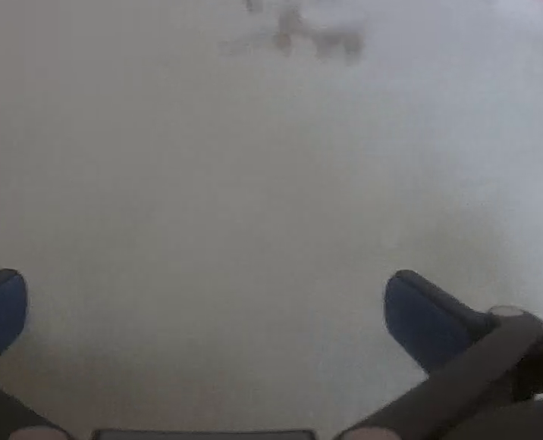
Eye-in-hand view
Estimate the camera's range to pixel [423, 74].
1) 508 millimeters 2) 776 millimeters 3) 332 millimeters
3
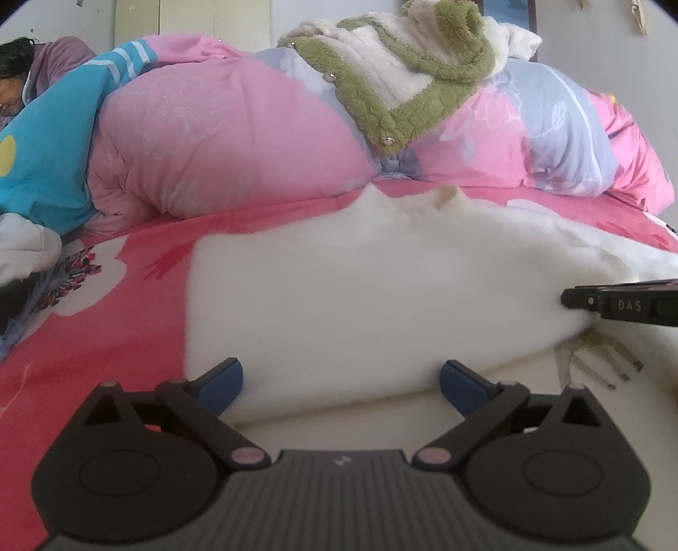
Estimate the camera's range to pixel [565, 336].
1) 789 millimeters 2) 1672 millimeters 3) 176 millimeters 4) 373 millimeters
3
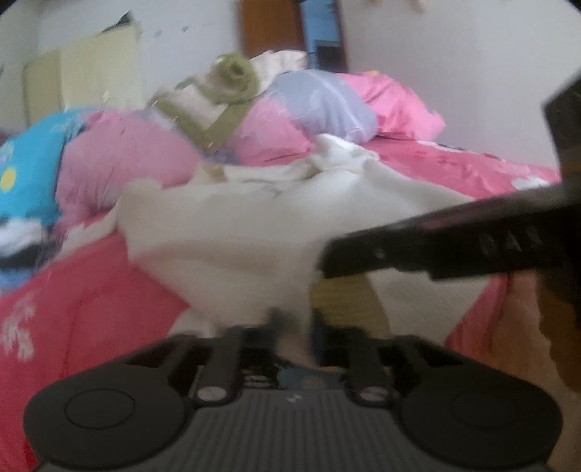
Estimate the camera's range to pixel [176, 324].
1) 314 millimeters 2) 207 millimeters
2
